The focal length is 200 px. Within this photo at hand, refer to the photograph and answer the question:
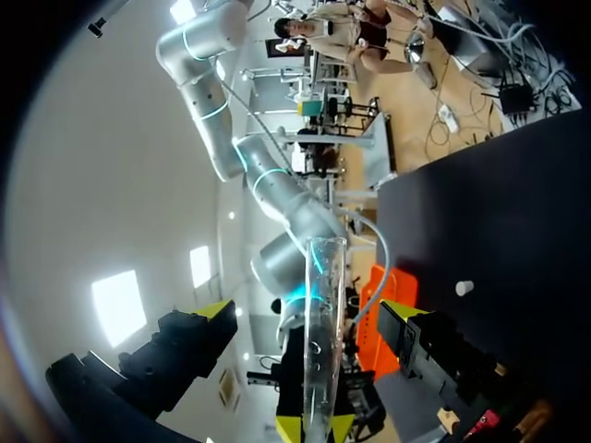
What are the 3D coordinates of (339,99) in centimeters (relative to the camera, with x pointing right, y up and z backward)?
(69.4, 271.3, -333.3)

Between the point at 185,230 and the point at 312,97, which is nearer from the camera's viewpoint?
the point at 185,230

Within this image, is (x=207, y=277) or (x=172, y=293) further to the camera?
(x=207, y=277)

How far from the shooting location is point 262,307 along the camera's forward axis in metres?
5.275

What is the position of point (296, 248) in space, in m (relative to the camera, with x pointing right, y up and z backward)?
(-0.014, -0.030, -0.329)

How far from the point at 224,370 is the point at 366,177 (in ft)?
14.409

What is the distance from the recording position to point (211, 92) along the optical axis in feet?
1.074

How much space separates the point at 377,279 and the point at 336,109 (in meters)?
2.426

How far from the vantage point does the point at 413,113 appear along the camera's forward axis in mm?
1334

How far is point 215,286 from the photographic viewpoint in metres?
3.414

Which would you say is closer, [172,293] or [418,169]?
[418,169]

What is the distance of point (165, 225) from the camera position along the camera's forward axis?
1971 mm

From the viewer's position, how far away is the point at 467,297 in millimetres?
217

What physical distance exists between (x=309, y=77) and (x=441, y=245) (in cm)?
464.3

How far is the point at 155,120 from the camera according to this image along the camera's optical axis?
1.501m

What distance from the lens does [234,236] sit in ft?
14.567

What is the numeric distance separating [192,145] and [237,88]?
2459 millimetres
